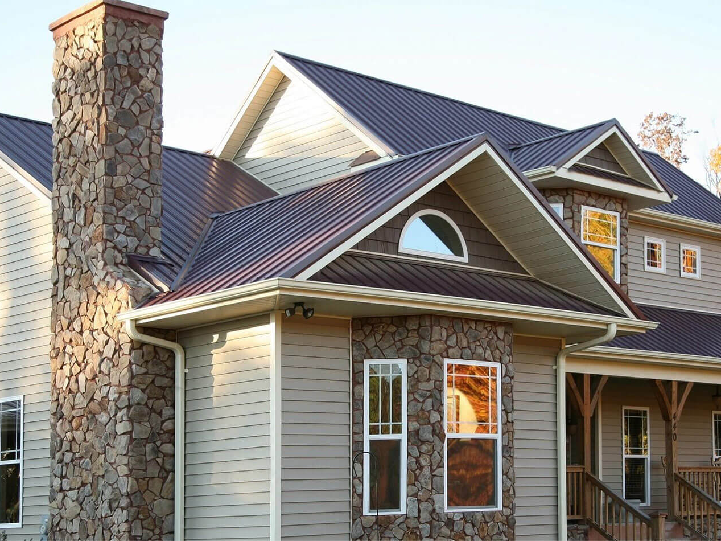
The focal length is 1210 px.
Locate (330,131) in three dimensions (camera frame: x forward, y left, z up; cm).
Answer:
(1904, 47, 218)

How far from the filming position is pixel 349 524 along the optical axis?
1303cm

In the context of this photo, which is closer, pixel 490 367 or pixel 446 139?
pixel 490 367

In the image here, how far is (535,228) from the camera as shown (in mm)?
14598

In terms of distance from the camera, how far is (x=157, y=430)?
13.6 m

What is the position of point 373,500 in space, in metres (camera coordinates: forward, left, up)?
(13.06, -0.14, -2.48)

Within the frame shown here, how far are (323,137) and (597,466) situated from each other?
6.87m

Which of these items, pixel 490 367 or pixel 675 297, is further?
pixel 675 297

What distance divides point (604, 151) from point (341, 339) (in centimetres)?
765

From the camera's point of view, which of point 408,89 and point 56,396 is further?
point 408,89

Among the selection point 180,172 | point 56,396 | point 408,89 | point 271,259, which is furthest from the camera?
point 408,89

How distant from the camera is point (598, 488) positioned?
686 inches

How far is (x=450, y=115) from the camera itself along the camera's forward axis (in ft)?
69.6

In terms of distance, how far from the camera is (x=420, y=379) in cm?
1308

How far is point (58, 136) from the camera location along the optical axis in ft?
50.0

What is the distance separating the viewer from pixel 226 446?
519 inches

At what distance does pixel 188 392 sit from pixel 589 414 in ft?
22.3

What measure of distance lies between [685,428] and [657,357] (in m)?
3.86

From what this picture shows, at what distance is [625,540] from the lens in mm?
17095

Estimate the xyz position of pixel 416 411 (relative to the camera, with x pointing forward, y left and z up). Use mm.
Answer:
(13011, -598, -1510)

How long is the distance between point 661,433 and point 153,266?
10780 millimetres

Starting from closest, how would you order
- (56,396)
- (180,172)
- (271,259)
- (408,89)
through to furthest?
(271,259)
(56,396)
(180,172)
(408,89)

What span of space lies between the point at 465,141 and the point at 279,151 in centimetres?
648
